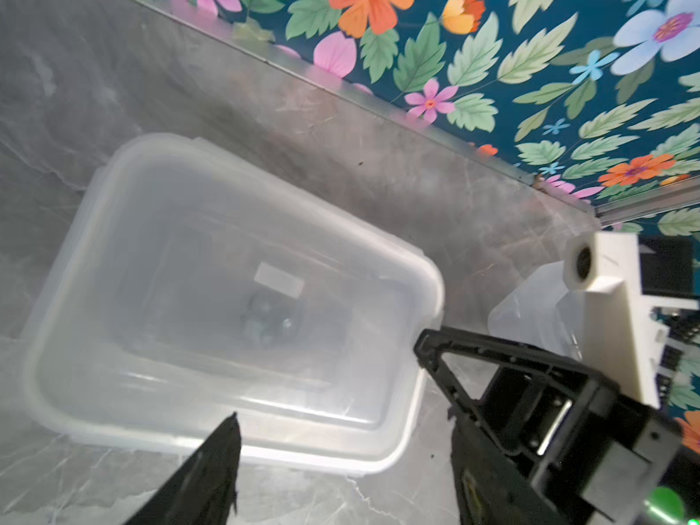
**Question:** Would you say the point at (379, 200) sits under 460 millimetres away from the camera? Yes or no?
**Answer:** yes

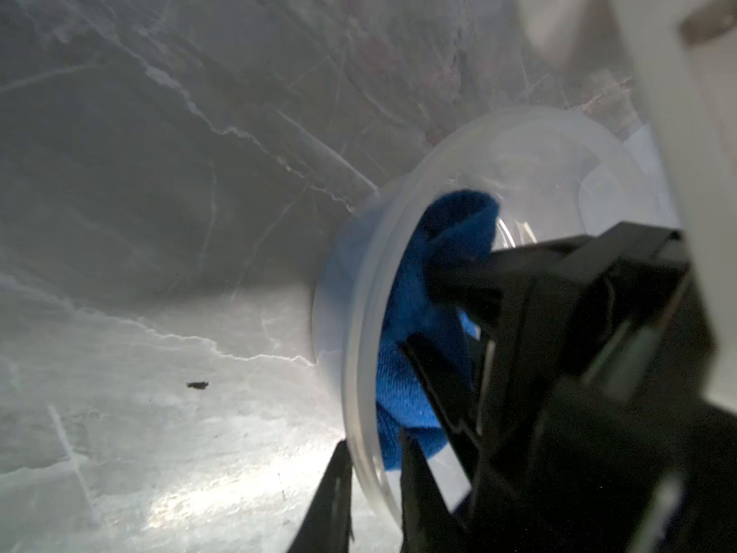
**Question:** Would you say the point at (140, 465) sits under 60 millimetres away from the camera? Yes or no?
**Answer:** no

